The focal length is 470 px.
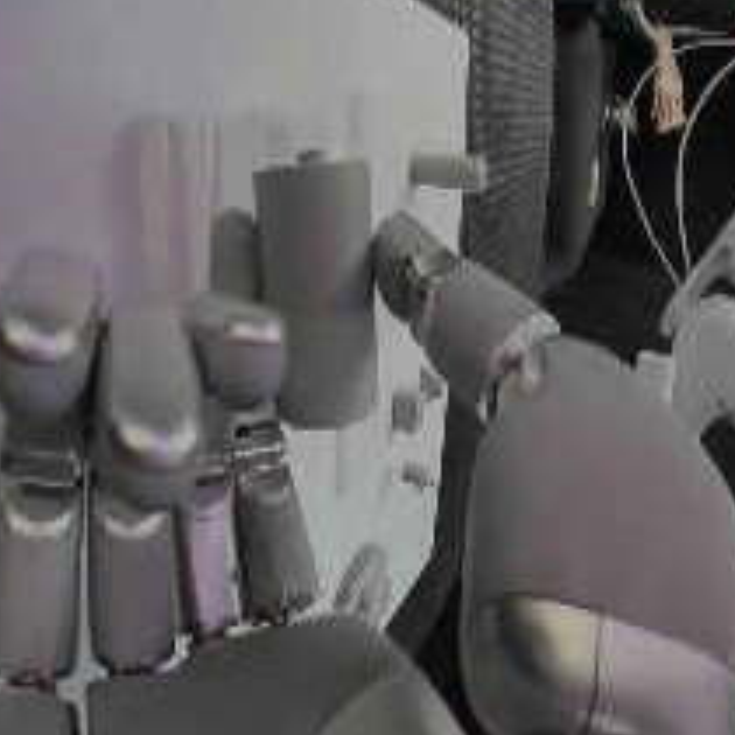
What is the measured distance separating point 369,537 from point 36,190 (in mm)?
267

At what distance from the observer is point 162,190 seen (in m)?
0.14

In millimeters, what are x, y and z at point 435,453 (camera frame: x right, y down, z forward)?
(58, 58, 399)

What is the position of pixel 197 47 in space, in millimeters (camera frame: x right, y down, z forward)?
(-55, -85, 135)

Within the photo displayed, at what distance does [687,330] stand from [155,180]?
37.9cm

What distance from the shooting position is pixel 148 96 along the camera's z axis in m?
0.12

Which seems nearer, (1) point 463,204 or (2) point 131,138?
(2) point 131,138

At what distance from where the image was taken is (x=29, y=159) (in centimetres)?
9.8

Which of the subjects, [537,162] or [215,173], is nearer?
[215,173]

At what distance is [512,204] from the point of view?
1.566 ft

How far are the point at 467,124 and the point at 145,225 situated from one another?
10.93 inches

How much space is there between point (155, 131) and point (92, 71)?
0.083ft

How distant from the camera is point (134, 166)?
4.94 inches

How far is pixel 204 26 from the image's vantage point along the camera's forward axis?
0.445 feet

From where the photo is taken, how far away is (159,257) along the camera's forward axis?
0.456 feet

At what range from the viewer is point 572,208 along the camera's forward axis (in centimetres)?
120.4

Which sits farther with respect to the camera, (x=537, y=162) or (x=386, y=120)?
(x=537, y=162)
